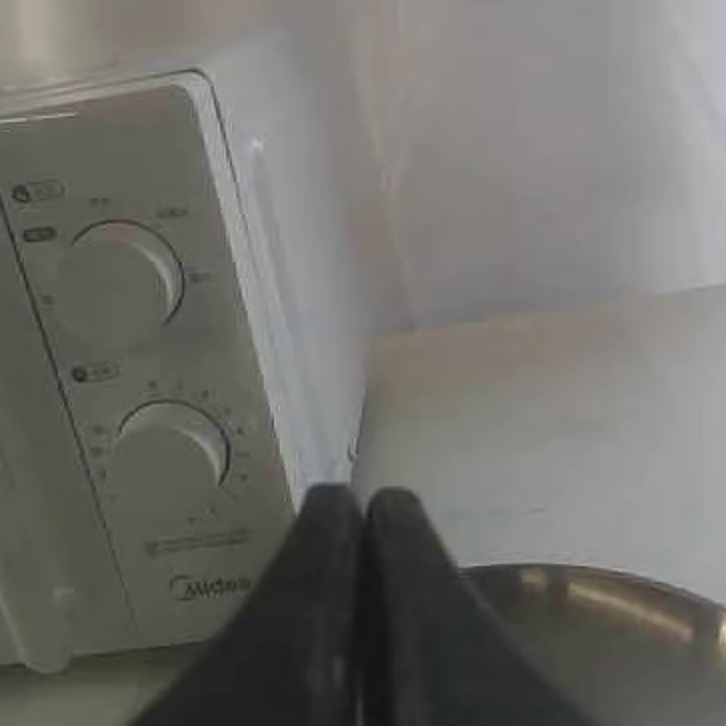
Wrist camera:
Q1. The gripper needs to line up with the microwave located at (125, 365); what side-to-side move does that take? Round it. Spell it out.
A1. left by nine centimetres

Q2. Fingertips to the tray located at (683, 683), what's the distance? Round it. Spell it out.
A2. thirty-one centimetres

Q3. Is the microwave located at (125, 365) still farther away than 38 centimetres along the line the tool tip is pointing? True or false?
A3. false

